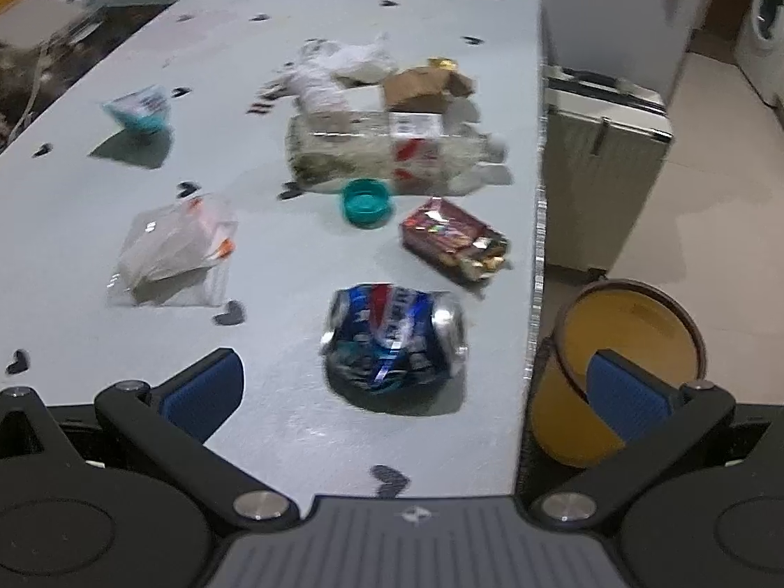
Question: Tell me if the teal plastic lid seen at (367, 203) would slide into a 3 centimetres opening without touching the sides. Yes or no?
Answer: No.

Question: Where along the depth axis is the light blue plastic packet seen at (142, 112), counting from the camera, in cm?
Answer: Roughly 52.7 centimetres.

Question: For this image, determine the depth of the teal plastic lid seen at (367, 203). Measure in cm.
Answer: Roughly 51.0 centimetres.

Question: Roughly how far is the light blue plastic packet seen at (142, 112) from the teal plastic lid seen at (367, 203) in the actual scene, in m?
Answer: Roughly 0.286 metres.

